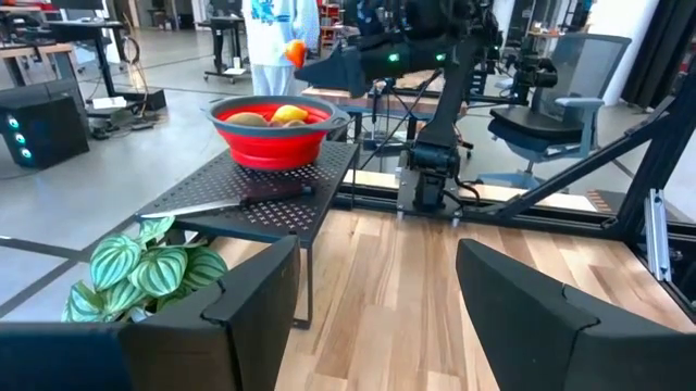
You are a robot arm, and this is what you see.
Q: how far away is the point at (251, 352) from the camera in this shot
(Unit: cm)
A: 6.6
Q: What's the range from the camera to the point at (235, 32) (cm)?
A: 589.4
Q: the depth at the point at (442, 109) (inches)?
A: 25.3
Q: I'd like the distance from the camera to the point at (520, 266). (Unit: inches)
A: 3.3
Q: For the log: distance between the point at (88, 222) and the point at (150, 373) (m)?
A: 2.869
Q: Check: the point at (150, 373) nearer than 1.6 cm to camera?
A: no
